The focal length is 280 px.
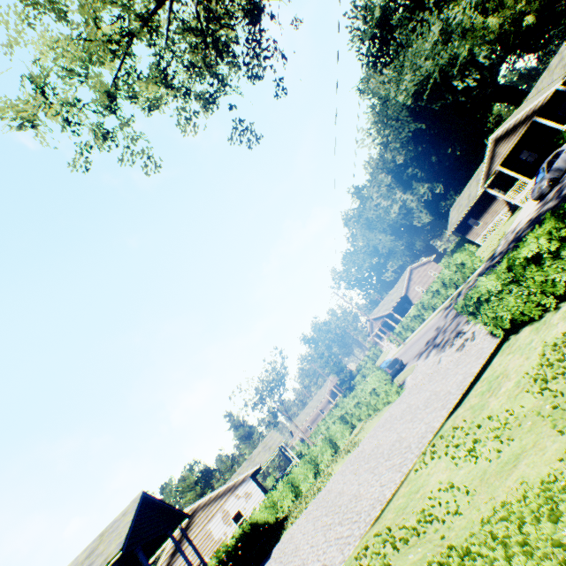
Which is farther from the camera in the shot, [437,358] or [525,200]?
[525,200]

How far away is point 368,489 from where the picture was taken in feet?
29.8

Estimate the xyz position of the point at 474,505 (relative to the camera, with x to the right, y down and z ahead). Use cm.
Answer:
(307, 356, 453)

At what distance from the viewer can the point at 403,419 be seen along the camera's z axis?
1245cm

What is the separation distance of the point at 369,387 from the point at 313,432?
50541mm

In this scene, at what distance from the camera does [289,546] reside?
11.6 m

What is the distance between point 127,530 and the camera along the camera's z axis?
37.8ft

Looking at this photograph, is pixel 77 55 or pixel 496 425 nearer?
pixel 496 425

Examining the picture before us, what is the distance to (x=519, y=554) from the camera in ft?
10.5

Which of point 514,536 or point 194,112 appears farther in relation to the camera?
point 194,112

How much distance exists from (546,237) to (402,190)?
54.9 metres

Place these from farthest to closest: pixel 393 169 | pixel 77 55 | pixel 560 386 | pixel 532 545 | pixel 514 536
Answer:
pixel 393 169, pixel 77 55, pixel 560 386, pixel 514 536, pixel 532 545

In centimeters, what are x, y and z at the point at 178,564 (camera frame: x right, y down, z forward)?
(-814, 2188, 2198)

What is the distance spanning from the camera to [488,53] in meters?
38.5

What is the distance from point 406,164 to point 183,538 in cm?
6244

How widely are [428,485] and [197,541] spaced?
25247 mm

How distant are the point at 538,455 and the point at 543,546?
1.58m

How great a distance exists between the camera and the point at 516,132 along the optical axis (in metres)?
27.1

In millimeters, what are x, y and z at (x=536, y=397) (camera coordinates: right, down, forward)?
(5194, 2348, 5801)

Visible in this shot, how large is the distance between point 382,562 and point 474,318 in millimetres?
8352

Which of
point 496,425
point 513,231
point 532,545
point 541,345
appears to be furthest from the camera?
point 513,231

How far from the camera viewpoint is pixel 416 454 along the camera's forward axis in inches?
315

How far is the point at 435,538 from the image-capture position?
463 centimetres
